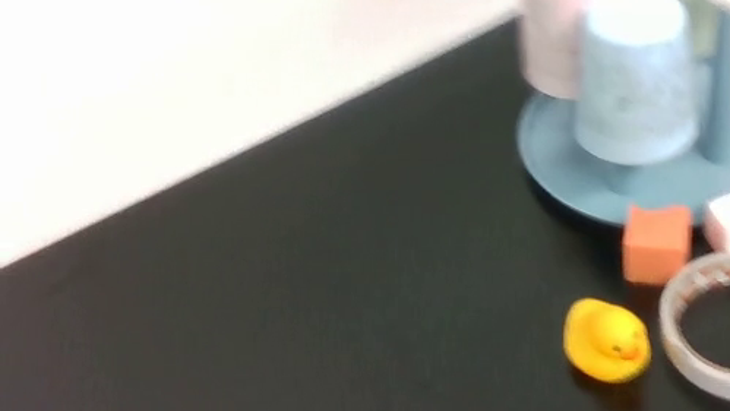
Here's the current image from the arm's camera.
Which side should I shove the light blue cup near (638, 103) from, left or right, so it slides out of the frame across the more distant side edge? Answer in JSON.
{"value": "right"}
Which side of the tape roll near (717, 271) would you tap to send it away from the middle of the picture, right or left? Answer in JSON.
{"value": "left"}
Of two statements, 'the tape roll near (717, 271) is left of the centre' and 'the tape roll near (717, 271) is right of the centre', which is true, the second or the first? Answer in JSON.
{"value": "the second"}
